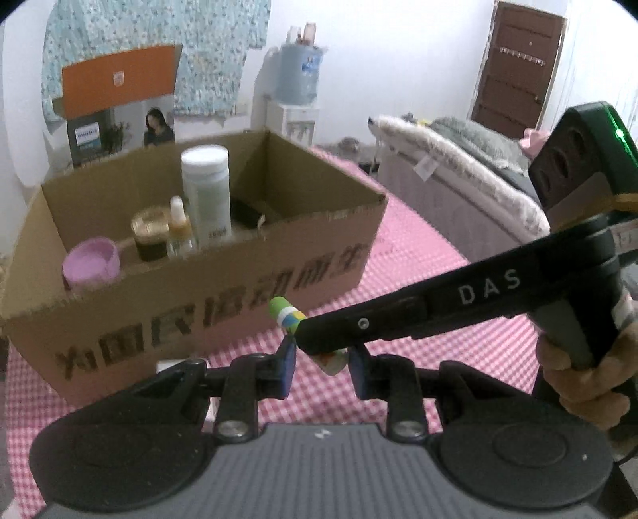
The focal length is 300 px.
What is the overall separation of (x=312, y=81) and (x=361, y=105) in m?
0.649

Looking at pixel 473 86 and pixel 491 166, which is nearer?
pixel 491 166

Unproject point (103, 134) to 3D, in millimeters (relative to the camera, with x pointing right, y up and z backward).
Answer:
(-856, 548, -846)

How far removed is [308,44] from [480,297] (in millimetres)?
1972

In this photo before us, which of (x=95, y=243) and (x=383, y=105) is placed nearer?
(x=95, y=243)

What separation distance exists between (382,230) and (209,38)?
5.934 feet

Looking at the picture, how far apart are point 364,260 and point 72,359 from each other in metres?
0.278

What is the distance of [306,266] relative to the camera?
249 mm

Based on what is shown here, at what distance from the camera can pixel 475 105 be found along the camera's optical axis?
2653mm

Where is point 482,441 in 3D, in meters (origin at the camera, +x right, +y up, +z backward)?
(0.037, -0.038, -0.052)

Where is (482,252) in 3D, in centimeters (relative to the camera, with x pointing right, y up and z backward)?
(39.8, 5.2, -65.8)

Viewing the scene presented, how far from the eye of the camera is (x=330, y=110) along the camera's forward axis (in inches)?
80.65

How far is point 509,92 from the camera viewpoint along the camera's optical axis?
7.247 feet

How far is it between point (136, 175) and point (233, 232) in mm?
153

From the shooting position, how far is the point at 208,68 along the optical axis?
57.09 inches

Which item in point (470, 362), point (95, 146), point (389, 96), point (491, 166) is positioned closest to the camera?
point (470, 362)

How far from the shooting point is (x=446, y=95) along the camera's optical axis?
2416mm

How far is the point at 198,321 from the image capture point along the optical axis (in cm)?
21.1

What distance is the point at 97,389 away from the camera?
180mm

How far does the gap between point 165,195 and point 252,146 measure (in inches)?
5.44

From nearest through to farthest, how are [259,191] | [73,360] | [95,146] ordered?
[73,360] → [259,191] → [95,146]

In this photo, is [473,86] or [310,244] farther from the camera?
[473,86]

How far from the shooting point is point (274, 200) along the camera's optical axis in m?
0.426
